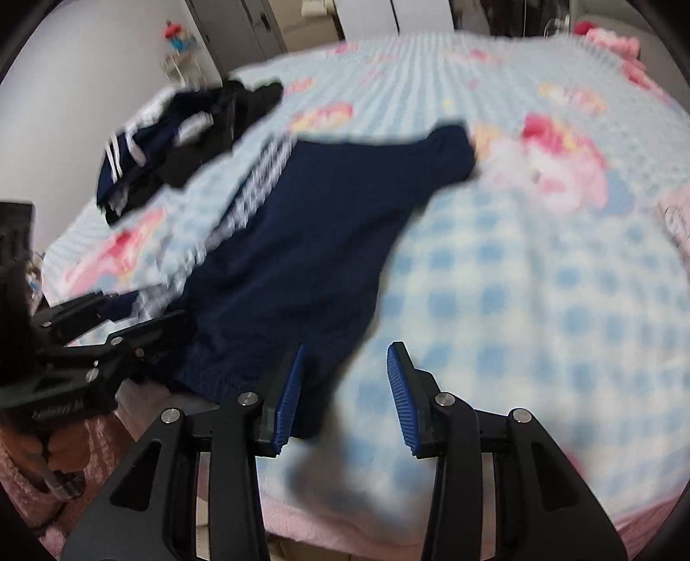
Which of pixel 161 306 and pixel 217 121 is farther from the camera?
pixel 217 121

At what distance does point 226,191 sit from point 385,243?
211 millimetres

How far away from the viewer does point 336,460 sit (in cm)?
10.8

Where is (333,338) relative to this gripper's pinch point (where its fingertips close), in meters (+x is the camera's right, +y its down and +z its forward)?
(-0.006, -0.005, 0.015)

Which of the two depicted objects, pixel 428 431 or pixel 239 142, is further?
pixel 239 142

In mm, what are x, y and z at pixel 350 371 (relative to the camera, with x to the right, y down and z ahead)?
(4, 47, 133)

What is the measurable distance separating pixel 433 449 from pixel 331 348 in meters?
0.09

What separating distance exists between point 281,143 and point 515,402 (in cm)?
32.3

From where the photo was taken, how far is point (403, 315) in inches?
5.57

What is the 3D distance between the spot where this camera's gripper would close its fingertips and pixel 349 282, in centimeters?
4.9

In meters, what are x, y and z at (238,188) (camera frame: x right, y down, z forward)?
(-0.112, -0.100, 0.258)

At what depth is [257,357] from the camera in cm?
13.8

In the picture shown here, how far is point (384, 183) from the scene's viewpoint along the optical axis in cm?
20.6

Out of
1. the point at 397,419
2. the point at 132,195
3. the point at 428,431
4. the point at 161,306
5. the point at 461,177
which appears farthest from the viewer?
the point at 132,195

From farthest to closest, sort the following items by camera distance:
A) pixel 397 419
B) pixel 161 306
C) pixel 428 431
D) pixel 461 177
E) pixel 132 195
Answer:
pixel 132 195 > pixel 461 177 > pixel 161 306 > pixel 397 419 > pixel 428 431

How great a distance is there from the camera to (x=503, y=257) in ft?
0.44

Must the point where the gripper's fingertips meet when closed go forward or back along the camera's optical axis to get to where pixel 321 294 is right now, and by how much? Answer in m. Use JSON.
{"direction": "forward", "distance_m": 0.029}

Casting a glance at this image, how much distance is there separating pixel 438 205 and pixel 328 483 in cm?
19.5

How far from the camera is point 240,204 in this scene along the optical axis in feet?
0.77

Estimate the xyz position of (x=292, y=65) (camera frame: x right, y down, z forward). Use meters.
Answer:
(-0.207, -0.877, 0.797)

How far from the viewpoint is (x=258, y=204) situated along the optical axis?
0.745 ft

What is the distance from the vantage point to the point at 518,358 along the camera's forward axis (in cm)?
10.3

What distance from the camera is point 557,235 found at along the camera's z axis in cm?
14.3

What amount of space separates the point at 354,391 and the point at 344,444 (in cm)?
2.8

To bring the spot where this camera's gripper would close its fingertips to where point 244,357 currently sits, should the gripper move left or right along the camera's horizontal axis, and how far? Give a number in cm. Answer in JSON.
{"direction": "left", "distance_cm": 5.6}

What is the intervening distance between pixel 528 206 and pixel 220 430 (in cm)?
23.5

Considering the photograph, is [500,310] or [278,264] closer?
[500,310]
